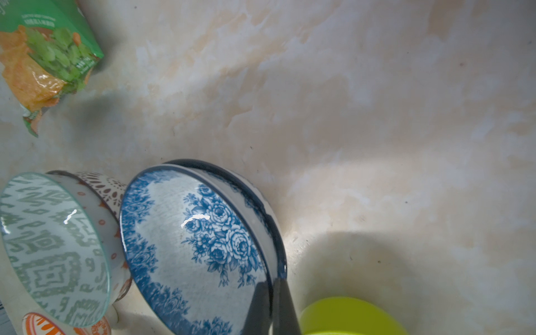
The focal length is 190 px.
Aiming the tool tip at the lime-green bowl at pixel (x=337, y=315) without moving forward requires 0.05m right and 0.05m down.
